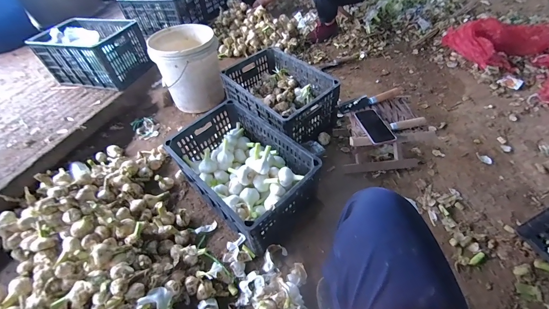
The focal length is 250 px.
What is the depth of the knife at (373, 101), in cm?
95.1
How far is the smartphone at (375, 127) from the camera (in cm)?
87.5
